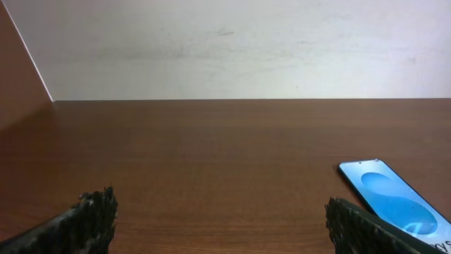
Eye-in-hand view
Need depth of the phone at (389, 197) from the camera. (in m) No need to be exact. 0.31
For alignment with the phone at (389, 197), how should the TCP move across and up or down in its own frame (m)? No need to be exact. right by 0.22, down by 0.15
